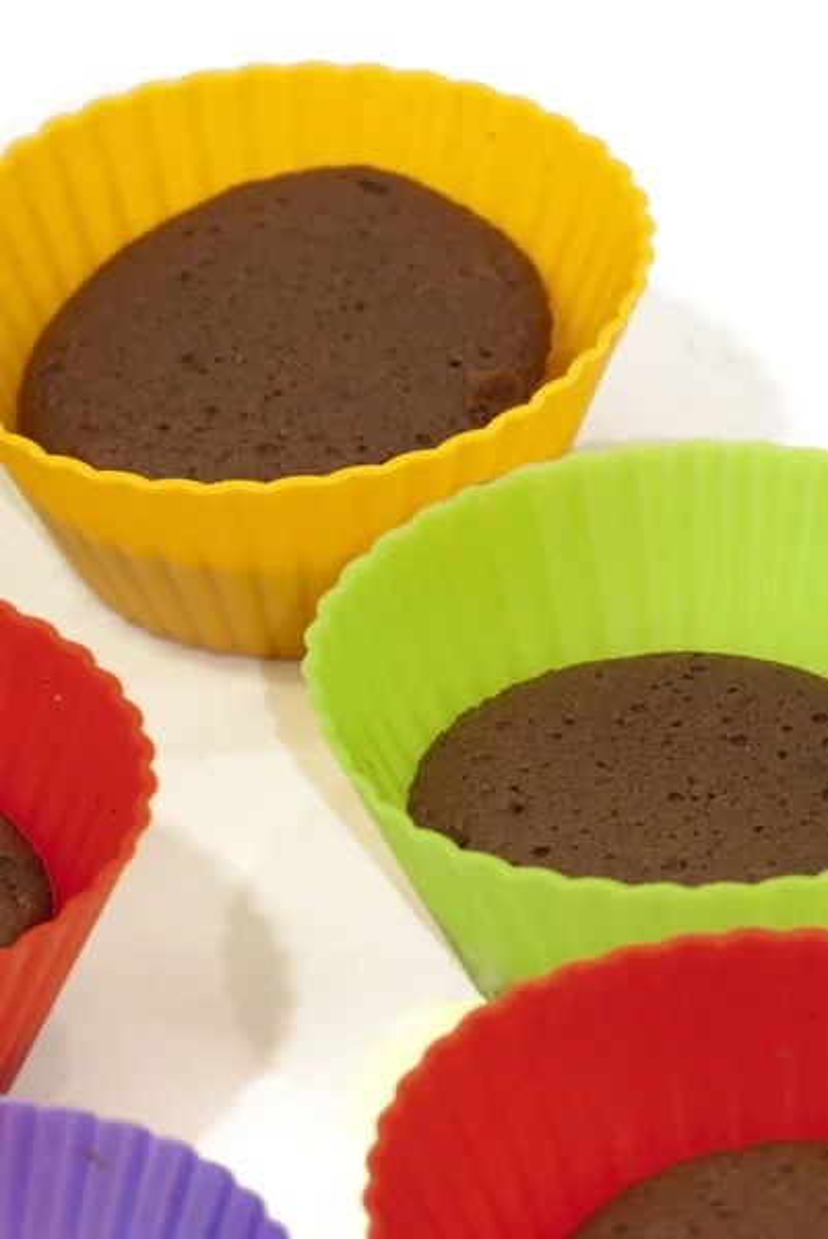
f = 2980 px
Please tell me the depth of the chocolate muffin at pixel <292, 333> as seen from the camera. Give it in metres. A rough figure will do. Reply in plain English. From the viewpoint of this photo, the chocolate muffin at pixel <292, 333> is 0.32 metres away.
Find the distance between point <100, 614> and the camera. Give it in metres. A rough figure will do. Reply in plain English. The distance between the lens and point <100, 614> is 0.32 metres.
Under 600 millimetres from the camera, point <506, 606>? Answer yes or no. yes
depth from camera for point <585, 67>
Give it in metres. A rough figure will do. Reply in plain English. The camera is separated from point <585, 67> by 0.38 metres.
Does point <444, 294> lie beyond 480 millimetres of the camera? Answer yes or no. no
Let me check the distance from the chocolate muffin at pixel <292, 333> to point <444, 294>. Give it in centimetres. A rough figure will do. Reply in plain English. Straight-line distance, the chocolate muffin at pixel <292, 333> to point <444, 294>: 2 centimetres.
